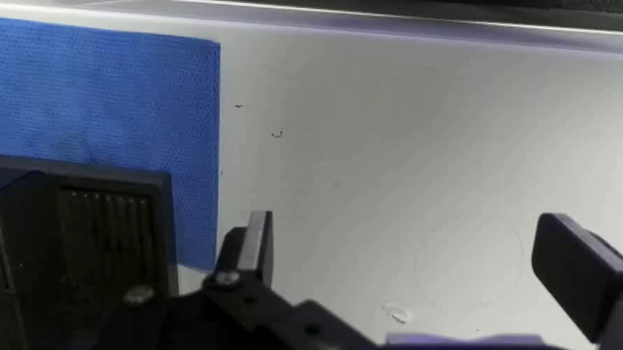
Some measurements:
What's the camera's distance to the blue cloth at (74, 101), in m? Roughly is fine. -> Its depth is about 0.38 metres.
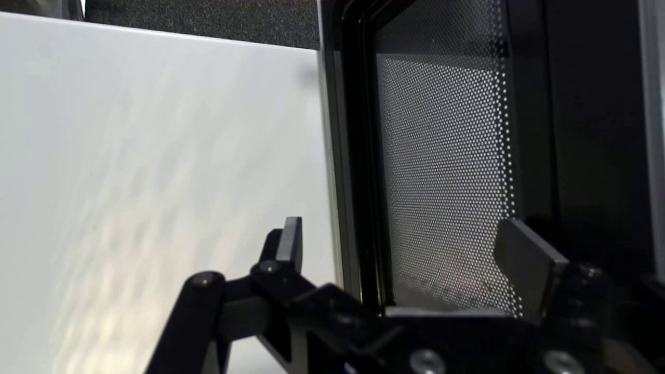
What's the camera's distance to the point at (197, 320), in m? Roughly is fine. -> Its depth is about 0.09 metres.
